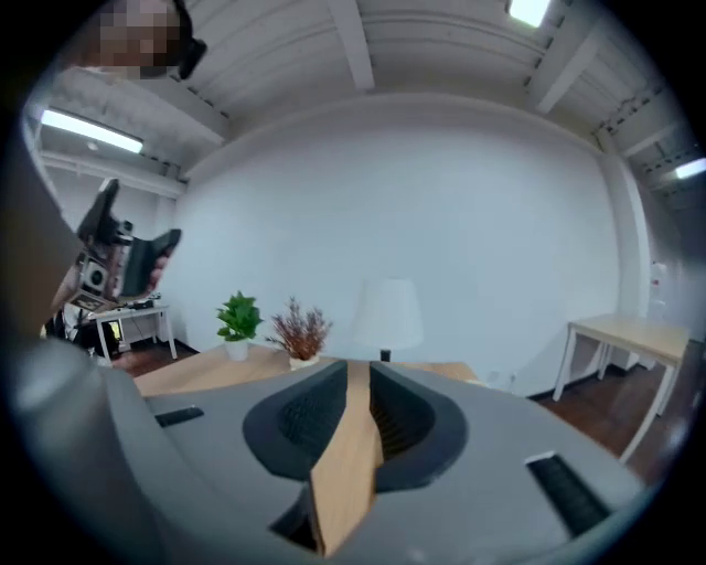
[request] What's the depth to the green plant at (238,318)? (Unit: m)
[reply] roughly 0.59 m
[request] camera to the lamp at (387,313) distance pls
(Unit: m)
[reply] roughly 0.41 m
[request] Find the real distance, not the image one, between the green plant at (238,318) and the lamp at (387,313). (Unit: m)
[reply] roughly 0.58 m
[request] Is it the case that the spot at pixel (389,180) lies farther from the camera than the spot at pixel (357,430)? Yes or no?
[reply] yes
